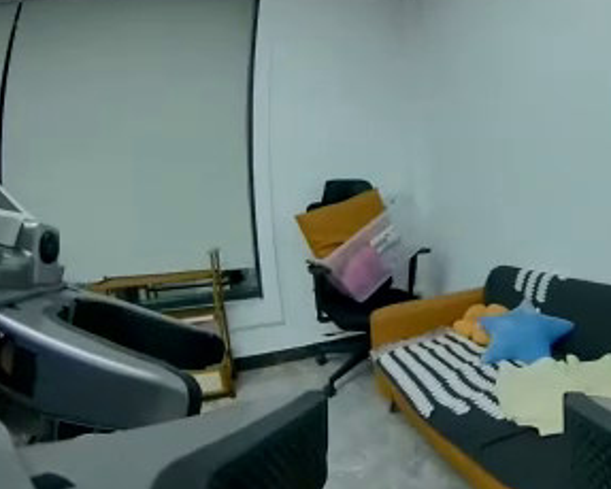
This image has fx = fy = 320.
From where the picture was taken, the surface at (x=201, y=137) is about 2.08 metres away.
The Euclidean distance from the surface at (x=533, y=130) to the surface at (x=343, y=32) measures 1.51 metres.
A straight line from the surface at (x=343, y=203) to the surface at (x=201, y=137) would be 1.00 metres long.
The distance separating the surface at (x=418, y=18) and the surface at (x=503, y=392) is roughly 2.41 metres.
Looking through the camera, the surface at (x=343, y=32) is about 2.00 metres away.
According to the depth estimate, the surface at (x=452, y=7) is 1.58 metres from the camera.
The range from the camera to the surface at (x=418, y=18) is 1.95 metres.
